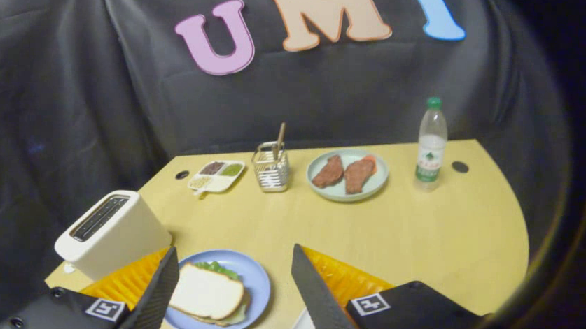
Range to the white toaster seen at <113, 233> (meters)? approx. 0.29 m
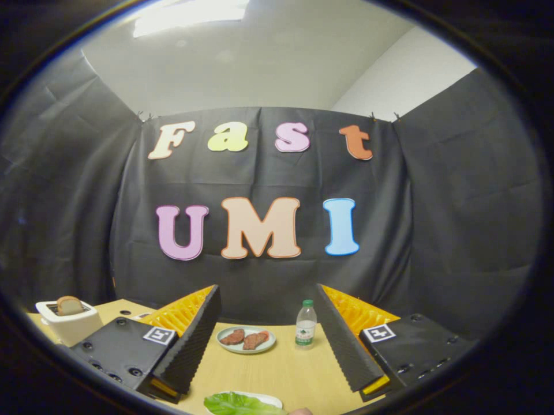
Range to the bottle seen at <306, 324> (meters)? approx. 0.45 m
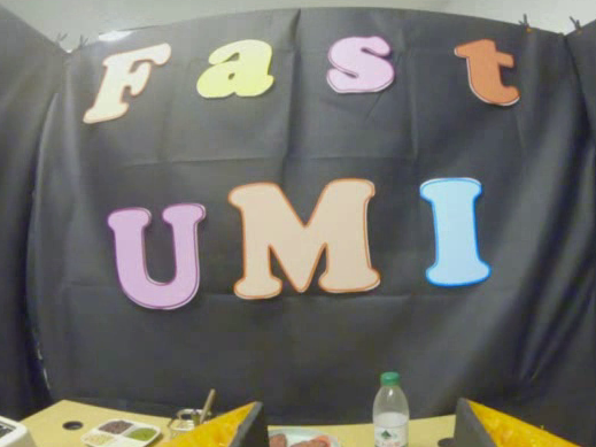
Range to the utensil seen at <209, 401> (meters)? approx. 0.68 m
